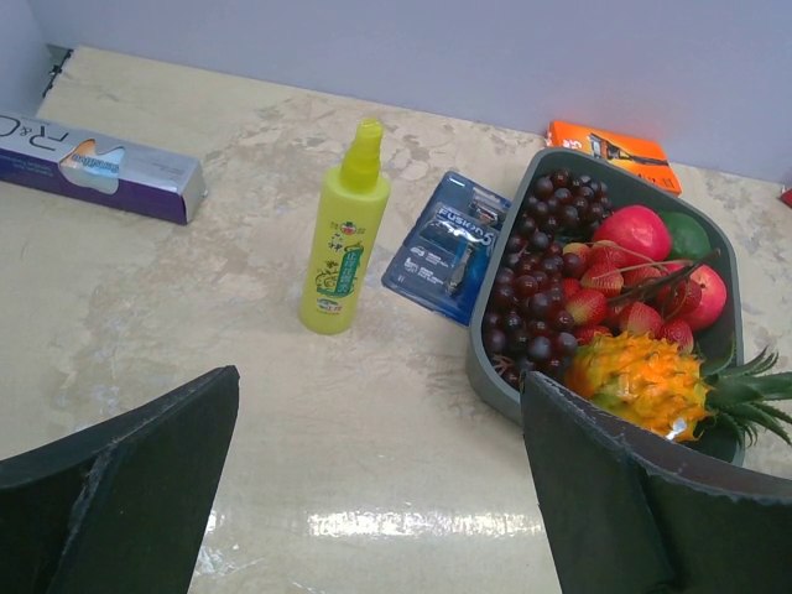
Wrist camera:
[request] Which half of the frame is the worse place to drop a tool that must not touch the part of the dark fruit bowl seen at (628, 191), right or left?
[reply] Right.
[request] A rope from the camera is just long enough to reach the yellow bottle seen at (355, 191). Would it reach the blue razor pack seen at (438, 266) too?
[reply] No.
